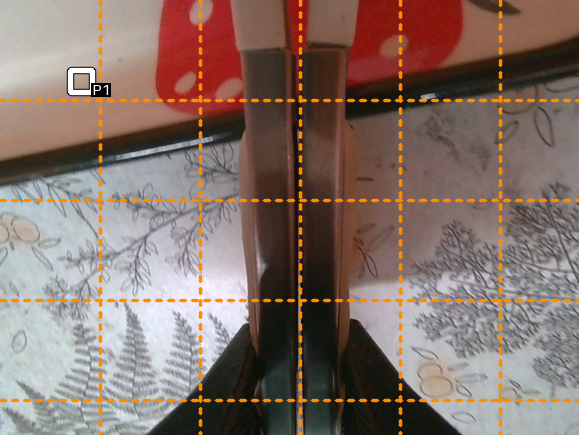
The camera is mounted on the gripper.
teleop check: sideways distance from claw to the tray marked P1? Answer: left: 2.3 inches
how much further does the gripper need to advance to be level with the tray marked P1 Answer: about 1.1 inches
